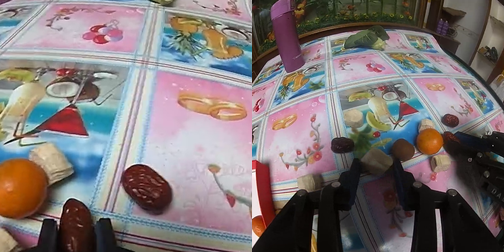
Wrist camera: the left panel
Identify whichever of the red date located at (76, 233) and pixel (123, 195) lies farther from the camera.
Pixel (123, 195)
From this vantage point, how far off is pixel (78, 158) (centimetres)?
Around 15.8 centimetres
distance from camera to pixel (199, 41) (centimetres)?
Around 27.3 centimetres
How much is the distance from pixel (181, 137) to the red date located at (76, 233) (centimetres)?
Around 9.4 centimetres
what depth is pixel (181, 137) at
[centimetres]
Around 17.4 centimetres
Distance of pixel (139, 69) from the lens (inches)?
Around 8.8 inches
